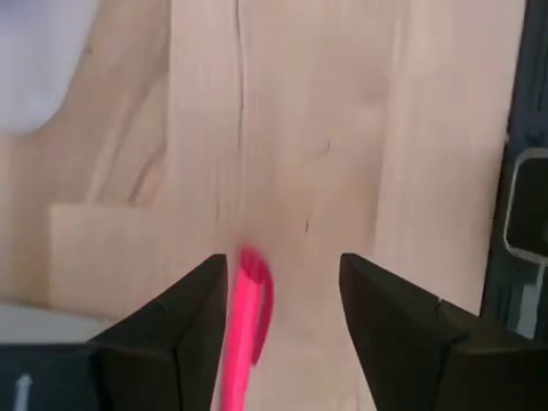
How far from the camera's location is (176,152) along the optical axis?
15.1 cm

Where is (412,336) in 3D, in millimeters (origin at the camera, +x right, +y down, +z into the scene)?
(25, 24, 69)

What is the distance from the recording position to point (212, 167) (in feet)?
0.51

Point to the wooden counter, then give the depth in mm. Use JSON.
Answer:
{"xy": [341, 127], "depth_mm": 163}

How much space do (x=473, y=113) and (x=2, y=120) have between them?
7.86 inches

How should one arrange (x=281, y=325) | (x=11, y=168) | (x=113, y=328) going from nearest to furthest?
(x=113, y=328), (x=11, y=168), (x=281, y=325)

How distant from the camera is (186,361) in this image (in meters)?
0.06

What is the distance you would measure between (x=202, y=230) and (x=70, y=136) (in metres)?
0.07

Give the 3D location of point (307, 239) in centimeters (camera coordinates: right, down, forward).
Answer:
(1.5, 1.5, 16.6)

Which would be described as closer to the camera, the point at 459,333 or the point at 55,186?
the point at 459,333

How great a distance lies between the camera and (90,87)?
5.60 inches

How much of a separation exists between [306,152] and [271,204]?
0.090 feet

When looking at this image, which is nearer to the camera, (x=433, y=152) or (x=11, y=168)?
(x=11, y=168)

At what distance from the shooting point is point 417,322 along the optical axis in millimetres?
68

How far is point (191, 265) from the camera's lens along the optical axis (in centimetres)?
15.8

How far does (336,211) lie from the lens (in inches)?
6.56

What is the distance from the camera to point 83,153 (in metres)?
0.14

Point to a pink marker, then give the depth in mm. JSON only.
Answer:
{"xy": [248, 308], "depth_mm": 158}

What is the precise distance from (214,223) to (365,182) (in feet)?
0.23
